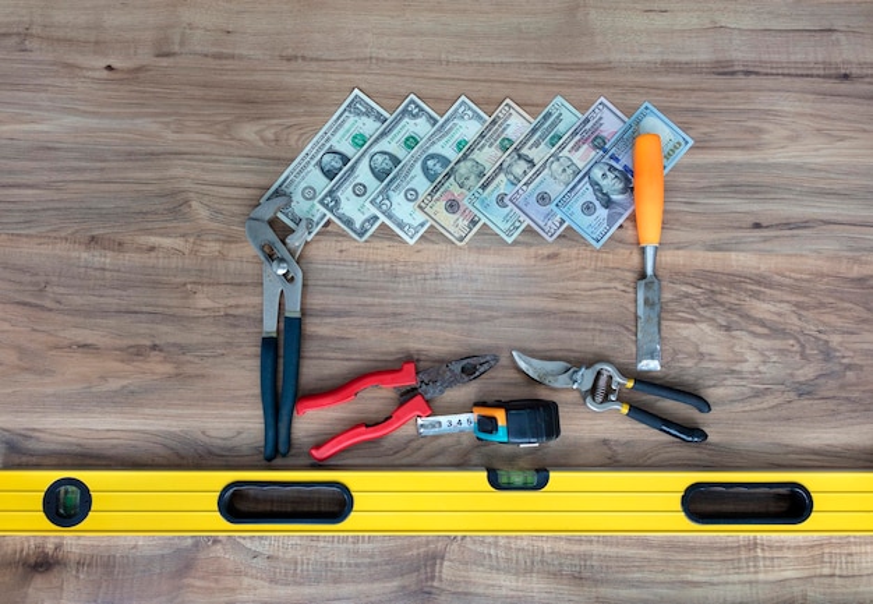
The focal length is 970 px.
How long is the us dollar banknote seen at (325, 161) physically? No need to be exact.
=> 16 cm
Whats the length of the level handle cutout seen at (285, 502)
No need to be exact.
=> 14 cm
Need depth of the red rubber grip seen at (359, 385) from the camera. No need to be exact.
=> 100 cm
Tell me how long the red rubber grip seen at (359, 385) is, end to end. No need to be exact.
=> 13 cm
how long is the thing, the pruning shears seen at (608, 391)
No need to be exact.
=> 22 cm
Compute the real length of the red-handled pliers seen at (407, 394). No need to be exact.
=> 22 cm
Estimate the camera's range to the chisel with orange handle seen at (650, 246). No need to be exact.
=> 103 cm
